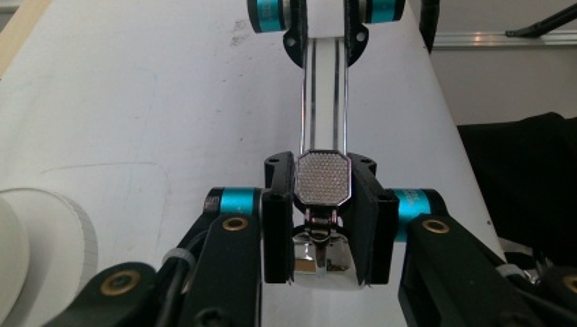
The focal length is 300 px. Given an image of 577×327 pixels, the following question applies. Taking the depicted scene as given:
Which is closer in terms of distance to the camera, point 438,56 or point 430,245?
point 430,245

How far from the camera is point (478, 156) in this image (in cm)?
37.8

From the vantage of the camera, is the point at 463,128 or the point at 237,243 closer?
the point at 237,243

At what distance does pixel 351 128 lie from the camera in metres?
0.280

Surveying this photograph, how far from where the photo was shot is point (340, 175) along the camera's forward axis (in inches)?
3.77

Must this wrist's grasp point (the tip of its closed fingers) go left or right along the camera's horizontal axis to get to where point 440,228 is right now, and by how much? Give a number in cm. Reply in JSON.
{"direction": "right", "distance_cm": 2.5}

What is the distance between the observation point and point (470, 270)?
54mm

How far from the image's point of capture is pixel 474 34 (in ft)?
3.681

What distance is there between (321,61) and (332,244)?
6.1cm

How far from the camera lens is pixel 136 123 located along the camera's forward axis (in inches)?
11.99

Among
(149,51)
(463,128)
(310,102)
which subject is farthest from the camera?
(463,128)

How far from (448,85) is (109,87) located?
1.055m

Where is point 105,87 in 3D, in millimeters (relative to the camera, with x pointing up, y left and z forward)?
(86, 209, 334)

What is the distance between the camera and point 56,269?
0.223m

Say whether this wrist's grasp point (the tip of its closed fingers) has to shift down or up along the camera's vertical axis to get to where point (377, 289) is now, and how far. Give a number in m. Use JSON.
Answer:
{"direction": "down", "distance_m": 0.083}

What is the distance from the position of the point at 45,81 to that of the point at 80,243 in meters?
0.234

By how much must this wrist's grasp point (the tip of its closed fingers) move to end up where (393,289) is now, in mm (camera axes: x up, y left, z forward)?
(-82, -65, 96)

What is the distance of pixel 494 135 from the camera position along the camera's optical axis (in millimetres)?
384

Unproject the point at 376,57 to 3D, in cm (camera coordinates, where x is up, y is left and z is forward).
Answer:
(11.6, -9.6, 32.3)

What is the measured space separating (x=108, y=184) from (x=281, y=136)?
16.6 cm

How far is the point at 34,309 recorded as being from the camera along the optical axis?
20.9 centimetres

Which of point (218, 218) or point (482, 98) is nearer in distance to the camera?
point (218, 218)

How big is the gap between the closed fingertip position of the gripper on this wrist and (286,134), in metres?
0.173

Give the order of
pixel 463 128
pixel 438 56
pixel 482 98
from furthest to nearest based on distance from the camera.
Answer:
pixel 438 56, pixel 482 98, pixel 463 128

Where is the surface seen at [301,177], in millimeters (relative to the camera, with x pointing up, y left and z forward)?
(-5, -4, 97)

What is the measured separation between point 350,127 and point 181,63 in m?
0.211

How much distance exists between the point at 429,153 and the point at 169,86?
10.86 inches
